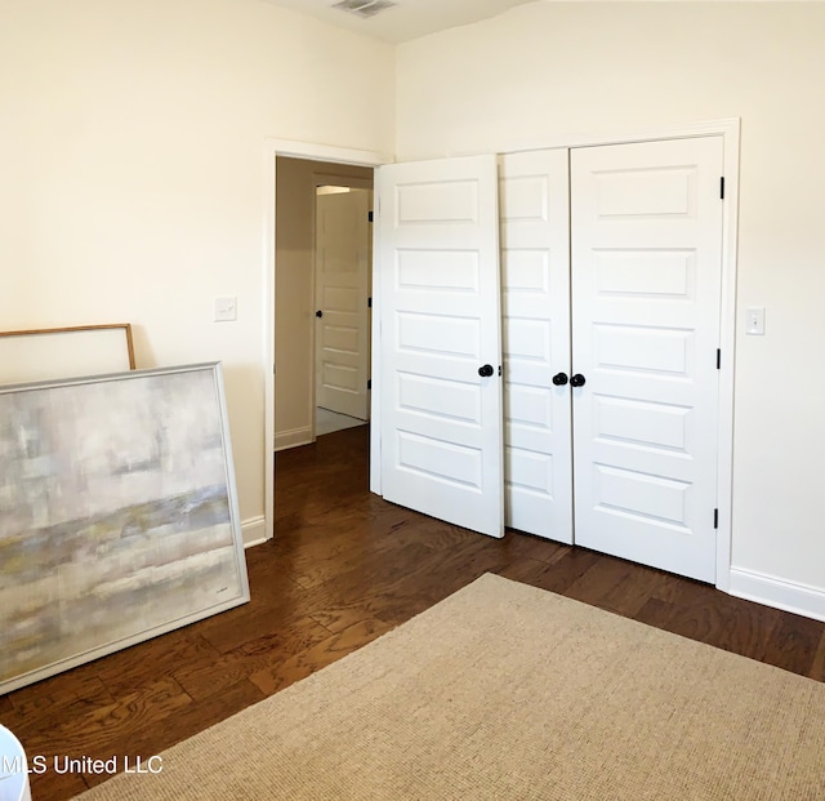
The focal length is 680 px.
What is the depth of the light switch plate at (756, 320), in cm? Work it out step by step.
Opposite edges: (755, 307), (755, 335)
Actual size ≈ 12.3 cm
Size in pixels = 335 - 307 = 28 px
Distance = focal length × actual size / size in pixels = 680 × 12.3 / 28 = 298.7 cm
